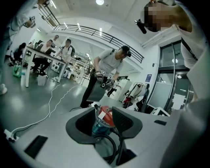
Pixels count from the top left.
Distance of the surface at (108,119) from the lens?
479 millimetres

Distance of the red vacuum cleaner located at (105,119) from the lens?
493 millimetres

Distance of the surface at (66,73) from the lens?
2197 millimetres

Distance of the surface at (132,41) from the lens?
2946 millimetres

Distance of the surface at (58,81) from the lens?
1384 millimetres

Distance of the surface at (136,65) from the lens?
3099 millimetres

